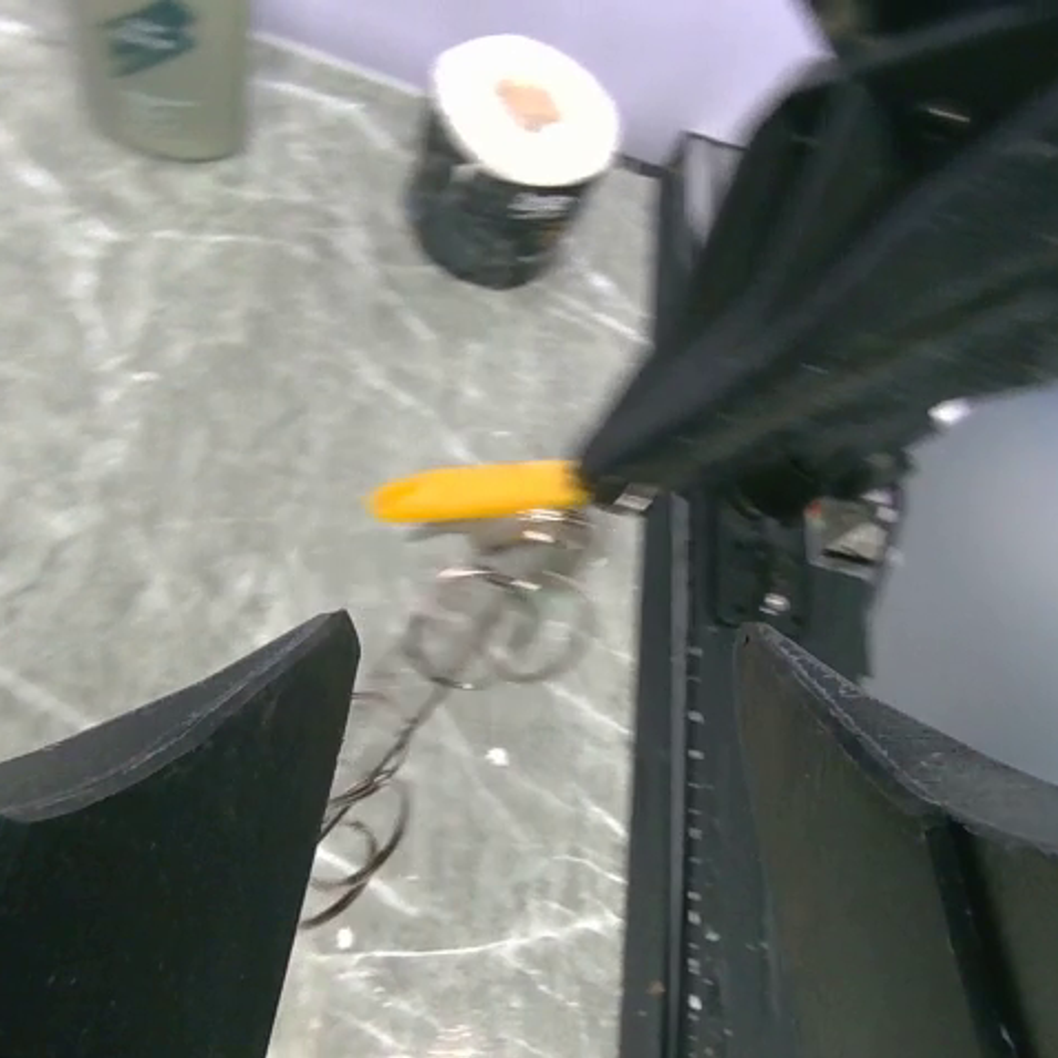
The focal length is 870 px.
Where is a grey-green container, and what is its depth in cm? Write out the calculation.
Position in the image: (162, 71)
Edge pixels: (85, 81), (246, 81)
Size in pixels = 246 − 85 = 161 px
Real size ≈ 8.1 cm
Distance from the camera = focal length × real size ÷ size in pixels = 870 × 8.1 ÷ 161 = 43.8 cm
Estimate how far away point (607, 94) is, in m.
0.63
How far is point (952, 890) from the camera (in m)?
0.06
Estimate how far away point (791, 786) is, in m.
0.11
